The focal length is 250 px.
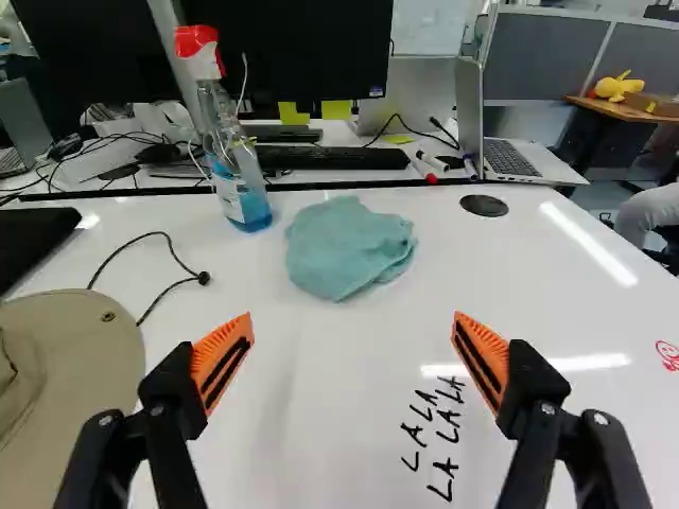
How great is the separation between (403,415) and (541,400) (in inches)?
5.49

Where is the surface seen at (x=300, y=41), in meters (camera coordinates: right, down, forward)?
(-0.095, -0.446, 0.500)

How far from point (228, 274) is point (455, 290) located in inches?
12.45

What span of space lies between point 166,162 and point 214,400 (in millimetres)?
665

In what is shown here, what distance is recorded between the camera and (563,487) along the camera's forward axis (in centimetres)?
18.3

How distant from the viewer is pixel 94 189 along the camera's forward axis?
55.1 centimetres

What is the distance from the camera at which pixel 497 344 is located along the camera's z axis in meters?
0.14

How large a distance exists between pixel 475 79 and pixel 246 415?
651 millimetres

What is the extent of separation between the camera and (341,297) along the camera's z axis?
1.016ft

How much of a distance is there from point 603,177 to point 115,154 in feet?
10.79

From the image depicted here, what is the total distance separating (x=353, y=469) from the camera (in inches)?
7.62

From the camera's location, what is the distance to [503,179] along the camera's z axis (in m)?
0.57

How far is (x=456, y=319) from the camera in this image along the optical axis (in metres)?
0.17

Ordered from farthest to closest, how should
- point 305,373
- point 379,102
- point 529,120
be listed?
point 529,120
point 379,102
point 305,373

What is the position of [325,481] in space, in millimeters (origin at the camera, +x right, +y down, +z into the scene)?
(-17, 163, 188)

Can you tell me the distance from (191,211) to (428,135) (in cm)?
74.4

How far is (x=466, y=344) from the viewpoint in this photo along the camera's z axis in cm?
15.9

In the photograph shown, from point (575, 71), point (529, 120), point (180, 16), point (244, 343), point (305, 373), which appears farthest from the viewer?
point (529, 120)

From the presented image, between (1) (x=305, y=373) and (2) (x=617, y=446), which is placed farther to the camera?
(1) (x=305, y=373)

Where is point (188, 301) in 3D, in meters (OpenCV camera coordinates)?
(-0.205, 0.048, 0.324)

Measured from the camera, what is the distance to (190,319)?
30.2 centimetres

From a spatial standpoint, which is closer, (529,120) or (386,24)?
(386,24)

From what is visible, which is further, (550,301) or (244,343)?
(550,301)
